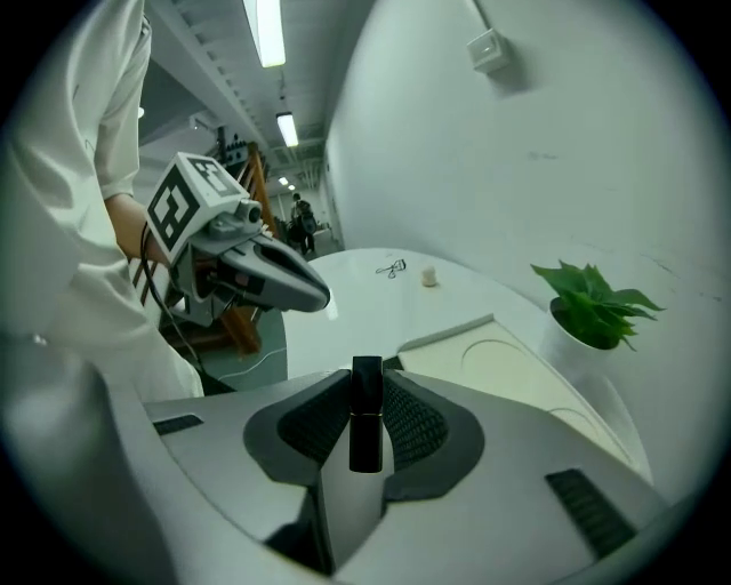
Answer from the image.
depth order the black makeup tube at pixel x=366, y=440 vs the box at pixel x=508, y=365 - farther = the box
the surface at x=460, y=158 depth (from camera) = 38.6 cm
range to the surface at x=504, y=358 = 14.9 cm
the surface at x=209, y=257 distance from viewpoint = 10.7 cm
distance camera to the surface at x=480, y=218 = 40.3 cm
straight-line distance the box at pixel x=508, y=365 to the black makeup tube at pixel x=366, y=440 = 15.5 cm
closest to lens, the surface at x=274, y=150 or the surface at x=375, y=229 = the surface at x=375, y=229
